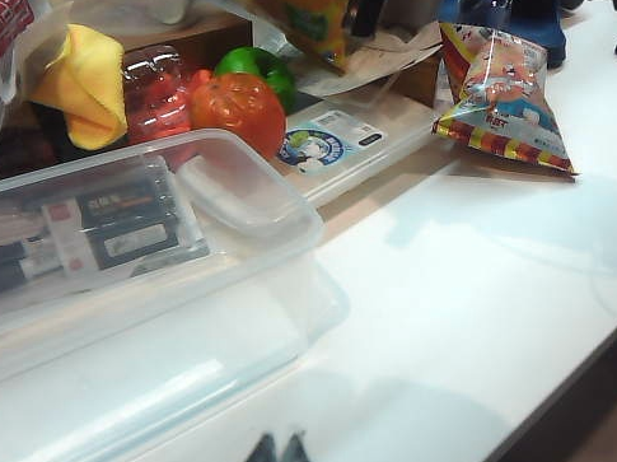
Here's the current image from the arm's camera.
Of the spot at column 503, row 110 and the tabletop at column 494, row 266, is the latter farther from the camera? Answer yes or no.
no

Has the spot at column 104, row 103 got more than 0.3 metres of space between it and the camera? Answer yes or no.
yes

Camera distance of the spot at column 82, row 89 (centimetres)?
41.2

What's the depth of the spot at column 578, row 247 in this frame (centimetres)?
46.8

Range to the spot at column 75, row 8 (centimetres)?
51.3

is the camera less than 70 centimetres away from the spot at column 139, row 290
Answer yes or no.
yes

